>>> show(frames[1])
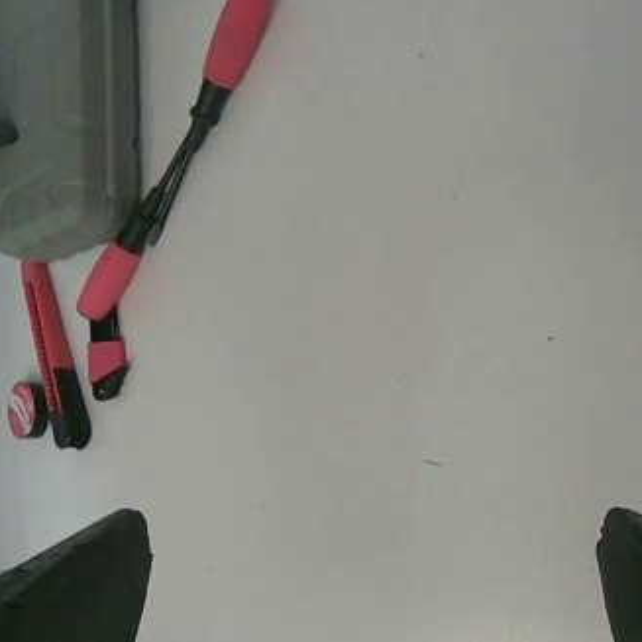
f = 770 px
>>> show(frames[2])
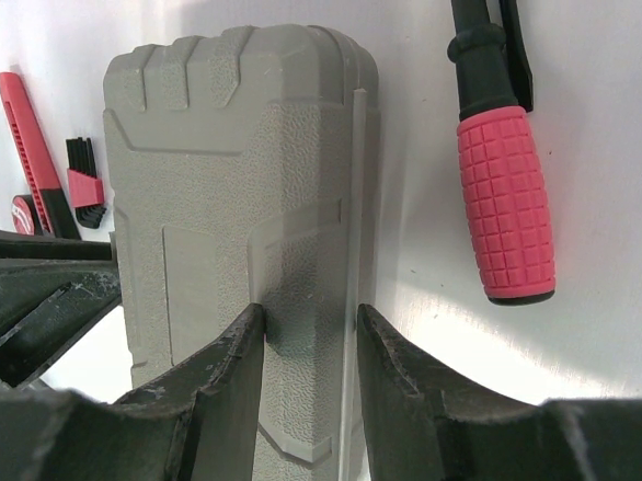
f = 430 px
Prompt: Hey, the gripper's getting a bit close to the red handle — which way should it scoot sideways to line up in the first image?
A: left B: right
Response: A

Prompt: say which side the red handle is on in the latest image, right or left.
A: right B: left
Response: A

